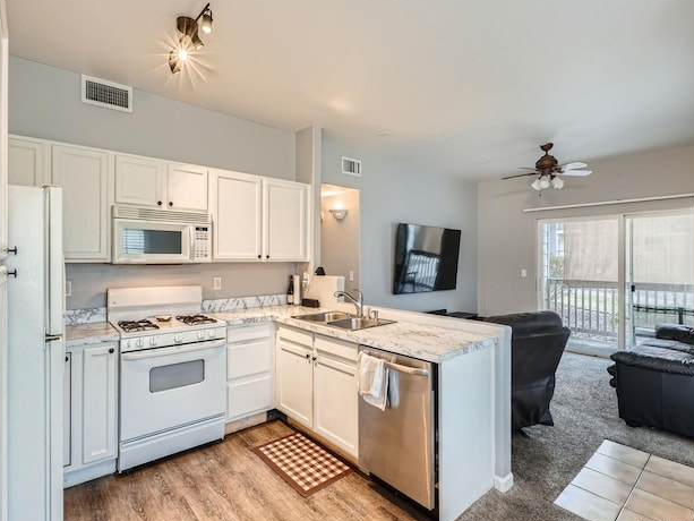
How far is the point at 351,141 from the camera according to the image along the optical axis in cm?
450

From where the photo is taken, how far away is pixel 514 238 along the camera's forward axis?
21.1 ft

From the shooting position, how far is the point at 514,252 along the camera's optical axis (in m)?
6.43

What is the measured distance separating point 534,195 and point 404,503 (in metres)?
5.42

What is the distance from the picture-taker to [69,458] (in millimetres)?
2320

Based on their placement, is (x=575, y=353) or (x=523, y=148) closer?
(x=523, y=148)

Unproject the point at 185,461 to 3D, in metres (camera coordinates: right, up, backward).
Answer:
(-1.19, -1.47, -2.70)

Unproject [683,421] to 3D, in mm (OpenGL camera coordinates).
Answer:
(2710, -1300, -2983)

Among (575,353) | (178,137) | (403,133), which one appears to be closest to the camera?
(178,137)

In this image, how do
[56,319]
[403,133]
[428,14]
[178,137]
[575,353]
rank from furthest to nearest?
[575,353]
[403,133]
[178,137]
[428,14]
[56,319]

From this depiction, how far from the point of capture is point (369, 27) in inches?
91.0

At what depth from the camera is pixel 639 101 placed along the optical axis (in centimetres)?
339

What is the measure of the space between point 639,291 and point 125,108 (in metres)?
6.64

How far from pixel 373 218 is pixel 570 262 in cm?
335

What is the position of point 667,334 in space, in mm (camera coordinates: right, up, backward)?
(3642, -843, -4217)

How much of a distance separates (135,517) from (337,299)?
2190 mm

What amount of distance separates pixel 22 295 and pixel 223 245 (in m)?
1.86

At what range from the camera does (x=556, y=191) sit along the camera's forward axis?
5889 millimetres

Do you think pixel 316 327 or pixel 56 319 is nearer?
pixel 56 319

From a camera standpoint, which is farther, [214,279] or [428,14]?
[214,279]

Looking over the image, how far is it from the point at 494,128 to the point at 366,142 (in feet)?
4.78

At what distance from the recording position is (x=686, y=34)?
2.40 meters

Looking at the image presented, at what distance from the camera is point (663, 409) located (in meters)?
3.05
